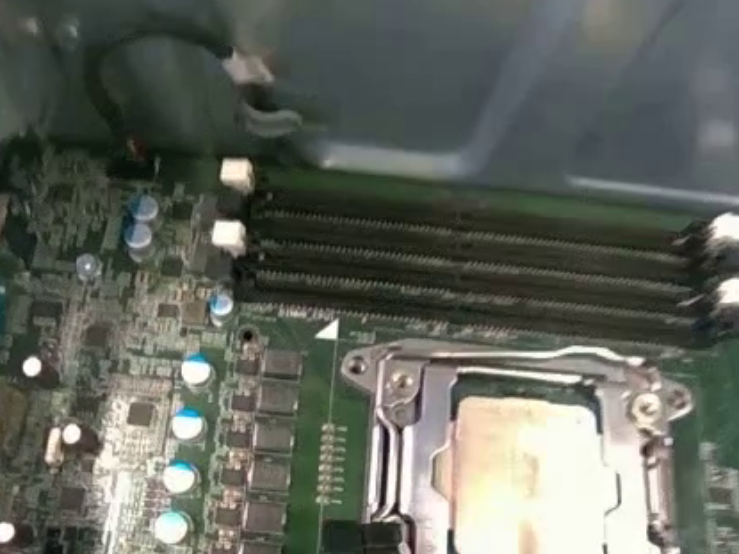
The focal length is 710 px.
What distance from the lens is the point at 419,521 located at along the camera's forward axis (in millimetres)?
185

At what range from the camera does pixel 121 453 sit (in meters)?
0.186

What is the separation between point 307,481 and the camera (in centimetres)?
19.1

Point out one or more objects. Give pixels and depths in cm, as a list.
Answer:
- cpu cover [524, 367]: 20.8 cm
- green motherboard [104, 401]: 19.1 cm

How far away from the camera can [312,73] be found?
0.190 metres

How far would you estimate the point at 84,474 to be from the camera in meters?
0.183

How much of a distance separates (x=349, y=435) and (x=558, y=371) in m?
0.063

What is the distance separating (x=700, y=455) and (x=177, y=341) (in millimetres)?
153

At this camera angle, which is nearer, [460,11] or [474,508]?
[460,11]

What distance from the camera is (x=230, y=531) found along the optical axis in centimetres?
18.3

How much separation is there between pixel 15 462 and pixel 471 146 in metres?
0.158

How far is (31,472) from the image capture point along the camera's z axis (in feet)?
0.595

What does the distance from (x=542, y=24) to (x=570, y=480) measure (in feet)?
0.382

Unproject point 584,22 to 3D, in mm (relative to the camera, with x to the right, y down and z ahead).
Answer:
(49, -58, 164)

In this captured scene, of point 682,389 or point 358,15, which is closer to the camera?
point 358,15

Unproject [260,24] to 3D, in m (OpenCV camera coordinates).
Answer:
(-0.027, -0.062, 0.172)

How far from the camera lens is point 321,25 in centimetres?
17.2

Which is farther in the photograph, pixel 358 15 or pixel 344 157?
pixel 344 157
